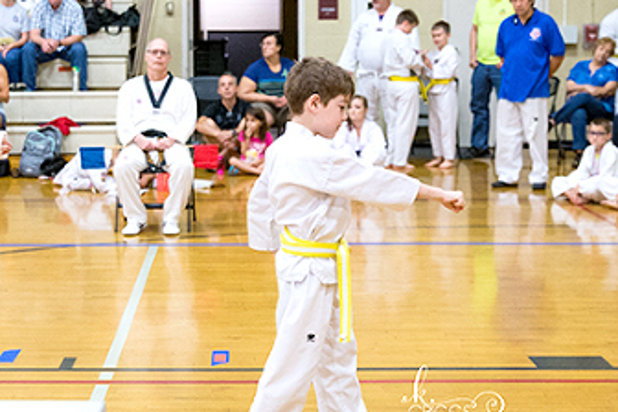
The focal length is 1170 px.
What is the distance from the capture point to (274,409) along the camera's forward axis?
4.41 m

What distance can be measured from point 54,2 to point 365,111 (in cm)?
419

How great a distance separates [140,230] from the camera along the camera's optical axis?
9.45 meters

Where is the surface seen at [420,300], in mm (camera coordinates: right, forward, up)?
(669, 7163, -575)

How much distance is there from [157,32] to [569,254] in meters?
8.38

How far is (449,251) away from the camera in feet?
28.7

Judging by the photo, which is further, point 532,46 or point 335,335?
point 532,46

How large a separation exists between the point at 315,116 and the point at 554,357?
7.71 feet

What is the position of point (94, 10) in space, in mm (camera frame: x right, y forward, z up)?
(-2689, 14485, 2461)

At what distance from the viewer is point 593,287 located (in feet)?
24.9

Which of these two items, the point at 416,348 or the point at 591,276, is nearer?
the point at 416,348

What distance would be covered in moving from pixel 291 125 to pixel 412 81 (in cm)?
937

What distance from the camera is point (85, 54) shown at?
1424 centimetres

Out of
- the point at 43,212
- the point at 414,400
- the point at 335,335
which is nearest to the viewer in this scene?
the point at 335,335

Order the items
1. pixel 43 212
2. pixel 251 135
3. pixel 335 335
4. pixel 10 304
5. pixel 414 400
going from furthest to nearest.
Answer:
pixel 251 135, pixel 43 212, pixel 10 304, pixel 414 400, pixel 335 335

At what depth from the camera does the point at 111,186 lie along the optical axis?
1132cm

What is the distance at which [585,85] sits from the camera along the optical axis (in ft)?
47.3

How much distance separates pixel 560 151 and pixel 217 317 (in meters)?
8.21

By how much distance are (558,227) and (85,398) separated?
18.4ft

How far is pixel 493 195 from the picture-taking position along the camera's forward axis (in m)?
11.6

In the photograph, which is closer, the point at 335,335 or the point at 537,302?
the point at 335,335

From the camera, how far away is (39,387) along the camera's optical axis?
17.7 feet

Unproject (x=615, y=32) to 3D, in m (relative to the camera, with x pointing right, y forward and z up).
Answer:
(3.80, 14.98, 2.17)
